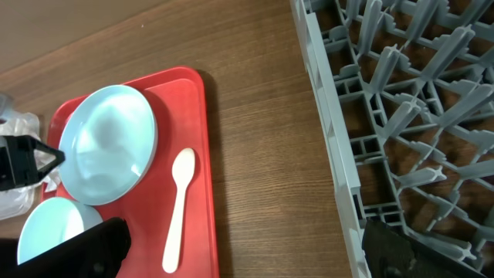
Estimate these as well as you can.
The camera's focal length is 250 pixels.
- L/R offset from the fingertips to the white spoon: Left 8 cm
- the white spoon forward distance from tips along the approach axis: 22 cm
